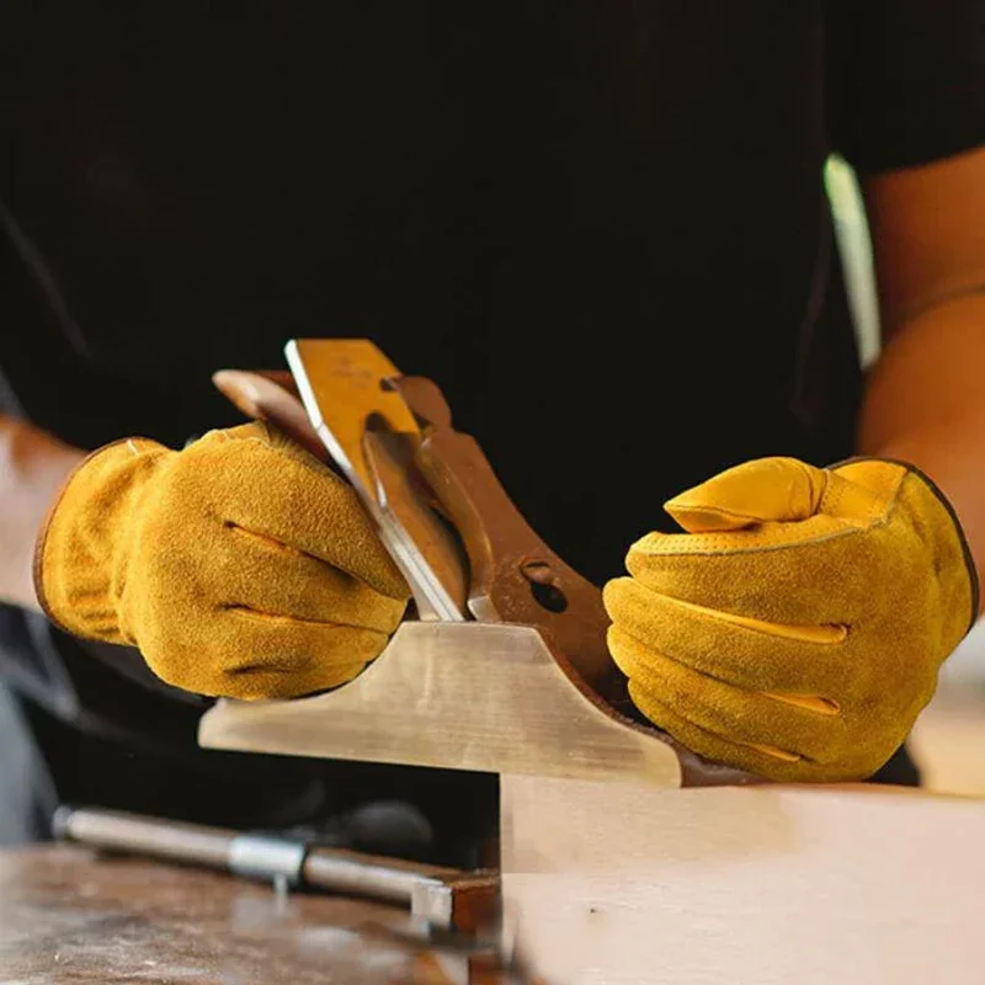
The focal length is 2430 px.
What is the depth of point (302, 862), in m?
1.014
